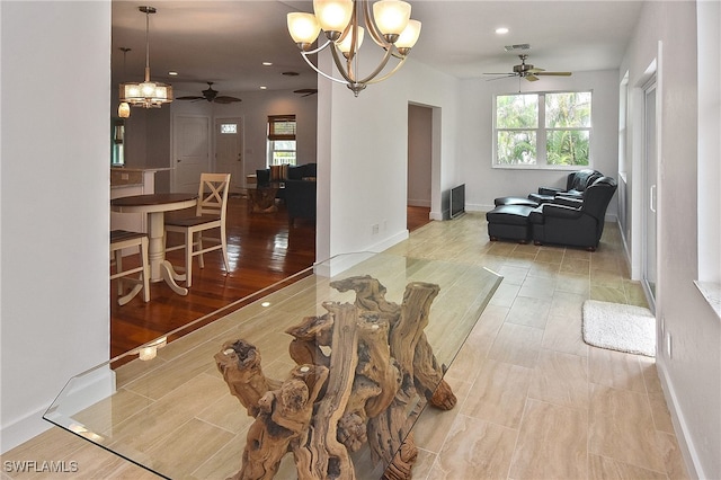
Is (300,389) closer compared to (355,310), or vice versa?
(300,389)

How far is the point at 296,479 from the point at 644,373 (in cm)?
223

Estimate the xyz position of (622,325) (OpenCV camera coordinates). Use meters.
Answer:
(1.88, 0.61, 3.53)

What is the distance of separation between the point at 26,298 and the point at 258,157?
10.2m

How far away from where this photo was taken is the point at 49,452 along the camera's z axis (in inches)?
80.5

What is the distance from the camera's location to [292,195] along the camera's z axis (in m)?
7.37

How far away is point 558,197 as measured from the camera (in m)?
6.63

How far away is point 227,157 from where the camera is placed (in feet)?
40.6

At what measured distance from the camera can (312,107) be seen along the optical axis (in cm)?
1111

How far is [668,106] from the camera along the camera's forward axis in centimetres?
266

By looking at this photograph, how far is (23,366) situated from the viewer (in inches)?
82.2

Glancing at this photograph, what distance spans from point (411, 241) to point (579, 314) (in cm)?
312

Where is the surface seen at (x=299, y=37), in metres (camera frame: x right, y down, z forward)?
(-0.32, -1.04, 2.53)

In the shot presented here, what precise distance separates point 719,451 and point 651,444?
589 mm

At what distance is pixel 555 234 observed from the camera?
627 cm

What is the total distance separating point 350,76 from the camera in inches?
100

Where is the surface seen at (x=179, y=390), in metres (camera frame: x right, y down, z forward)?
(-0.65, 0.54, 1.78)

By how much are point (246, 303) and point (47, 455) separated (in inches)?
39.7

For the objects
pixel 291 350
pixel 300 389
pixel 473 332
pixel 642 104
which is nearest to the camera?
pixel 300 389

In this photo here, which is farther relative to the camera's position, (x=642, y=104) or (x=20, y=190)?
(x=642, y=104)

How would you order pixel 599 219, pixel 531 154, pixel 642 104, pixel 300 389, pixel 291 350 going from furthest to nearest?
pixel 531 154 → pixel 599 219 → pixel 642 104 → pixel 291 350 → pixel 300 389

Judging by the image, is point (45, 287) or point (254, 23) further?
point (254, 23)

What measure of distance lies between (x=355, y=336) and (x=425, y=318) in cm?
52
